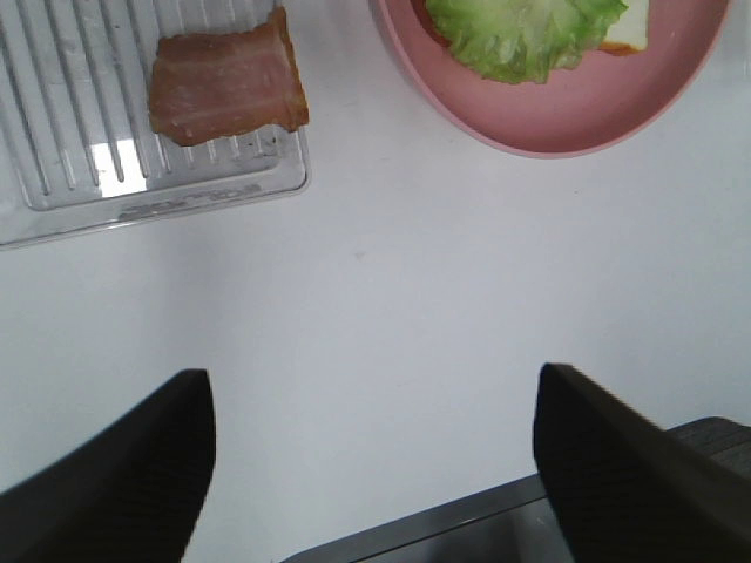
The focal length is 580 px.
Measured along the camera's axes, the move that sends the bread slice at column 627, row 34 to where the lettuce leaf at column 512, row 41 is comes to 2.6 inches left, 0.4 inches down and 0.8 inches back.
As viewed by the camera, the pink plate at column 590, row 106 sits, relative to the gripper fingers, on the right.
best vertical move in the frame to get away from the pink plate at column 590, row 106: down
